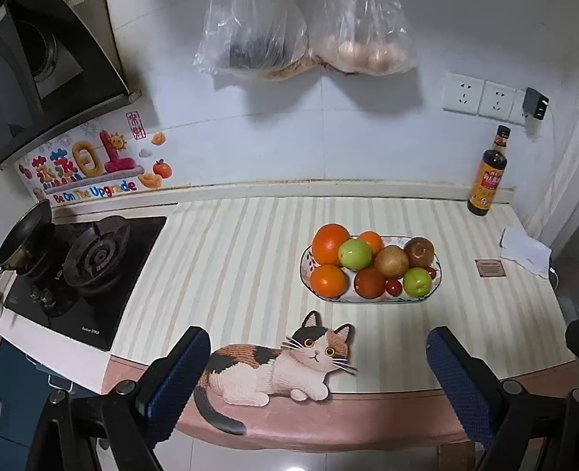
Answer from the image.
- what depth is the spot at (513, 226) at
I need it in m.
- 0.553 meters.
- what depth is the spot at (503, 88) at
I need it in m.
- 0.401 meters.
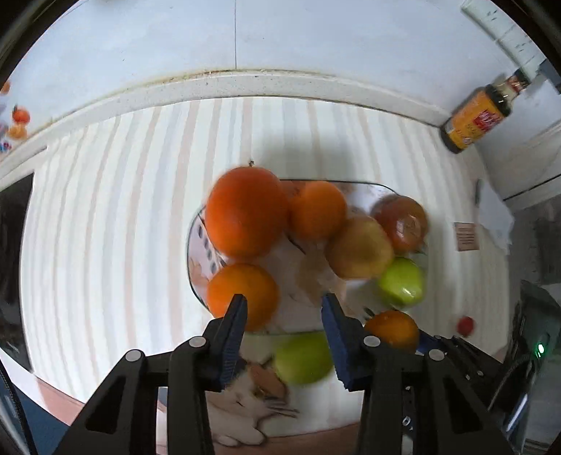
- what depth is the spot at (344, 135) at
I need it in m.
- 0.292 meters.
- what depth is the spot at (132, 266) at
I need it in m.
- 0.218 meters.
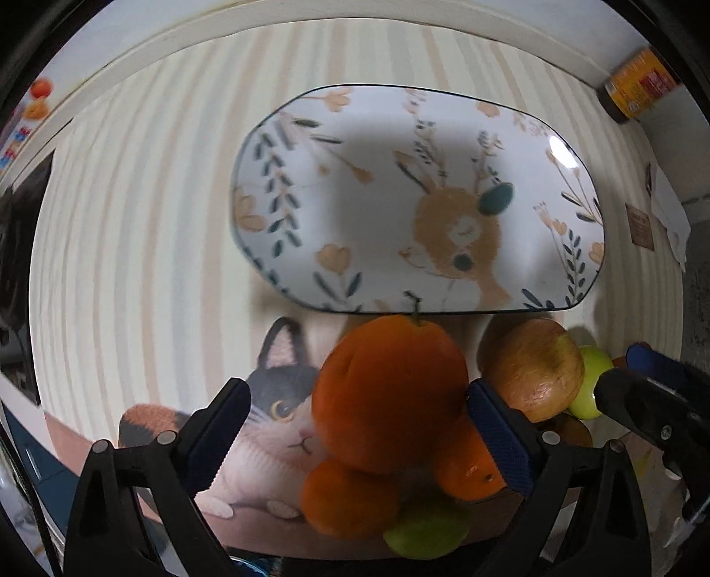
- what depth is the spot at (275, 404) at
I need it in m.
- 0.165 meters.
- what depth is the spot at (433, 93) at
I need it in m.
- 0.144 meters.
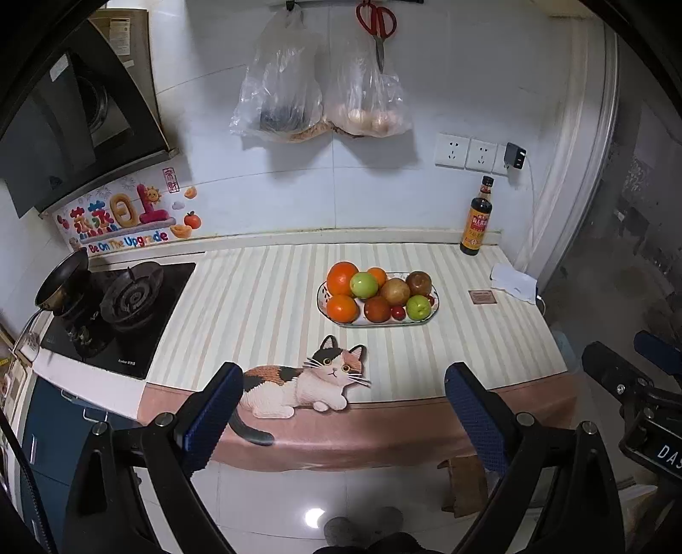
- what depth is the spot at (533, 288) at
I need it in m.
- 0.593 meters.
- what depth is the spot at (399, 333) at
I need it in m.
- 0.534 meters.
